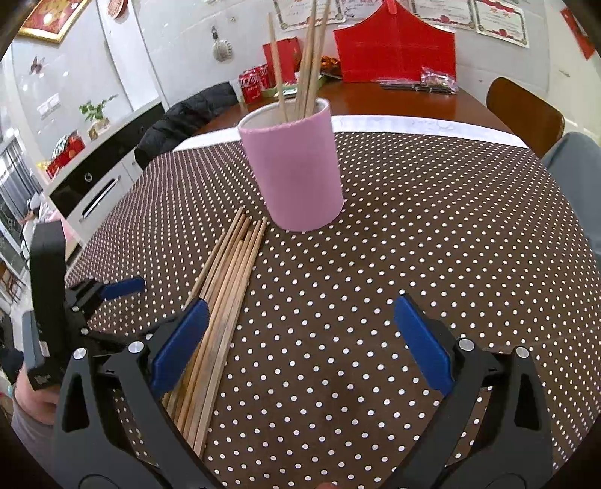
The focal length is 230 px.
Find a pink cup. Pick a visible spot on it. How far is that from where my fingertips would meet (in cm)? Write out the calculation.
Where the fingertips would meet: at (303, 296), depth: about 12.9 cm
Pink cup: at (293, 158), depth: about 17.3 cm
Forward = object depth - fingertip depth = 17.3 - 12.9 = 4.4 cm
Right of the fingertips: about -0.8 cm
Down from the fingertips: about -9.3 cm
Straight-line distance = sqrt(forward^2 + right^2 + down^2) = sqrt(4.4^2 + (-0.8)^2 + (-9.3)^2) = 10.3 cm
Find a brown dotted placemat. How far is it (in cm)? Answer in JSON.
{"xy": [468, 226], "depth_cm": 18.4}
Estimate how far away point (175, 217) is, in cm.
30.1
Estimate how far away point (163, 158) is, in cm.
48.1
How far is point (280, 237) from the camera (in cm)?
23.2
